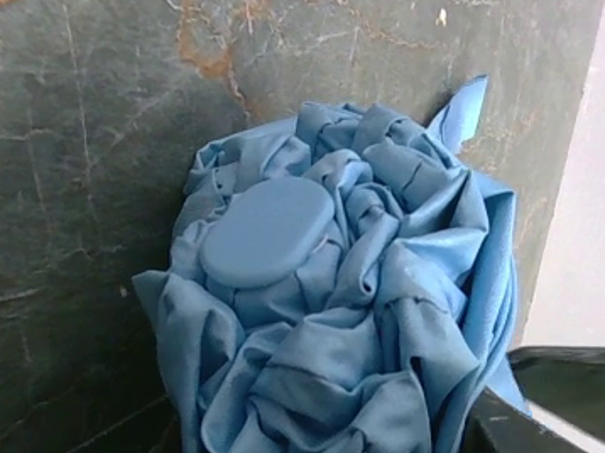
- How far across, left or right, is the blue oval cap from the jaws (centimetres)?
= left: 0.8
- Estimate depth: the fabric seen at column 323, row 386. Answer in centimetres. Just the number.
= 8.5
